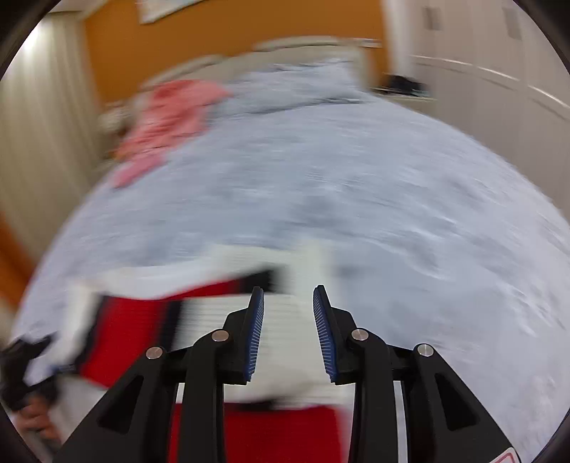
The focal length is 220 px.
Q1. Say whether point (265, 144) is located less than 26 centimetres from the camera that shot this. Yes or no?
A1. no

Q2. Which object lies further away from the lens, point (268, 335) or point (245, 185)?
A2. point (245, 185)

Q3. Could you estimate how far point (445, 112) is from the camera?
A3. 116.9 centimetres

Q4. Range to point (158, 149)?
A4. 85.3 centimetres

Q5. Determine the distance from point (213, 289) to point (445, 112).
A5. 192.8 centimetres

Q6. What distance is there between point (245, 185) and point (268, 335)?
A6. 33.2 centimetres

